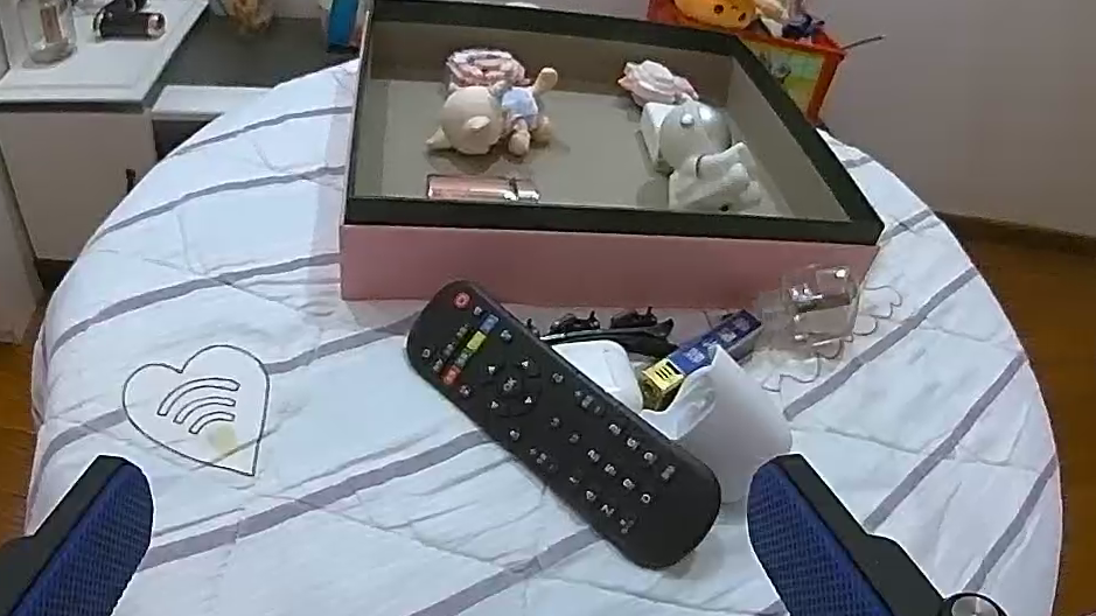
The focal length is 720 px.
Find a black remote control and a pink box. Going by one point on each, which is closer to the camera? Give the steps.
Black remote control: at (633, 484), depth ≈ 25.3 cm
Pink box: at (600, 237), depth ≈ 32.3 cm
Depths: 25.3 < 32.3
Closer to the camera: black remote control
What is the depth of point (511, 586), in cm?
23.8
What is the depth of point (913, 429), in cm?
30.0
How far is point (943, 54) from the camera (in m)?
1.333
